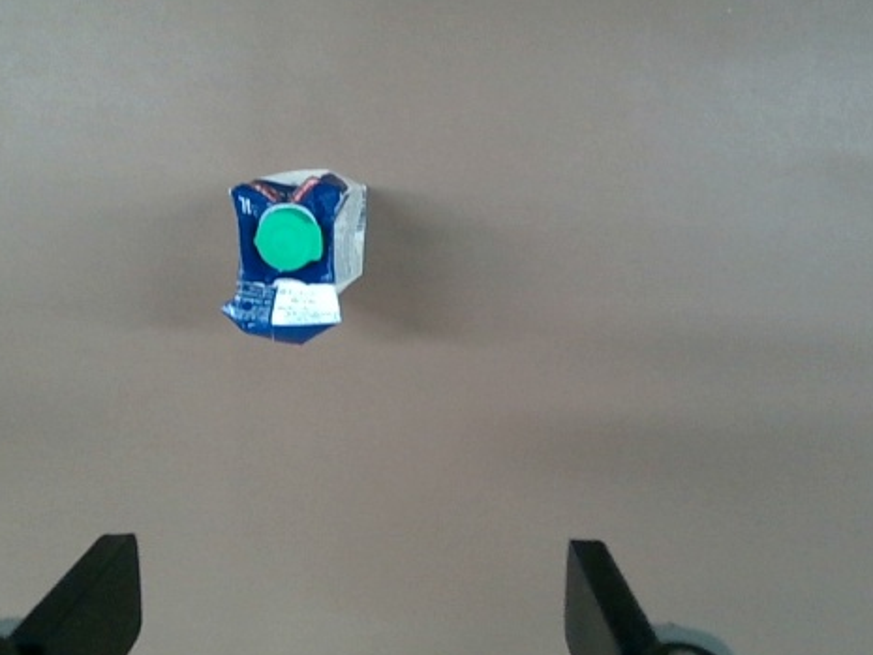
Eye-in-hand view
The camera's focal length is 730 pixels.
Check whether the width of the round green cap is under 1.4 centimeters. (yes/no)
Answer: No
Tell me the distance from the viewpoint to the round green cap.
Answer: 37.7 centimeters.
